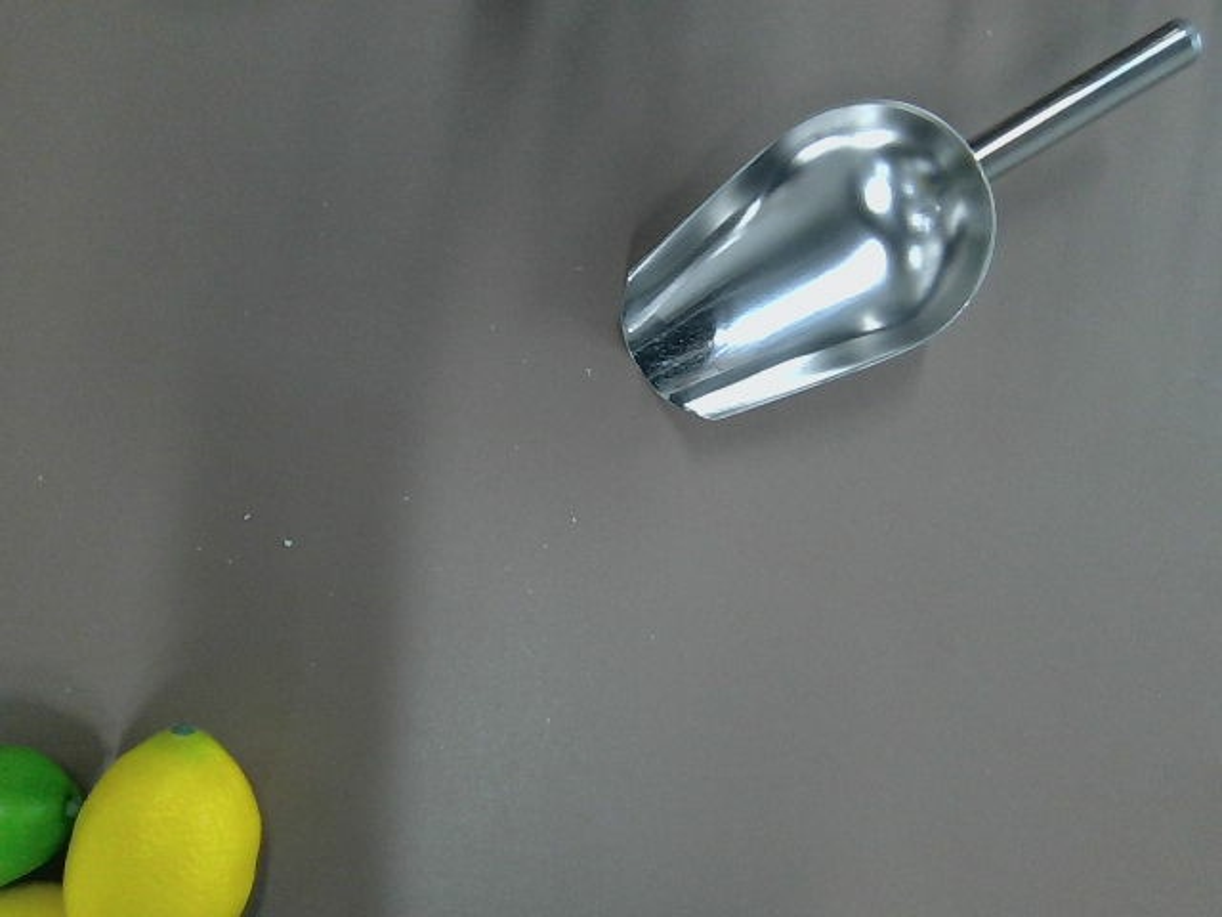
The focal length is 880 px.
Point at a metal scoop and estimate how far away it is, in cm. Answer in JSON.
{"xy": [842, 249], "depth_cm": 35.2}
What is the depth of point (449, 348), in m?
0.36
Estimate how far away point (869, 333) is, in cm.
35.2
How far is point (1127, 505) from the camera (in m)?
0.39
